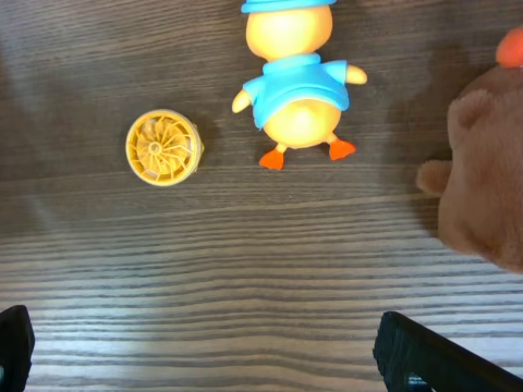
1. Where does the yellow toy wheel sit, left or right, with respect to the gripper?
left
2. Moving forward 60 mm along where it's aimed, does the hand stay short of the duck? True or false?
True.
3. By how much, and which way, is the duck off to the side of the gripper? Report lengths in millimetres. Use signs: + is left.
-47
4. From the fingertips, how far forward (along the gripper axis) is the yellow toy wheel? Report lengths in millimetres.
159
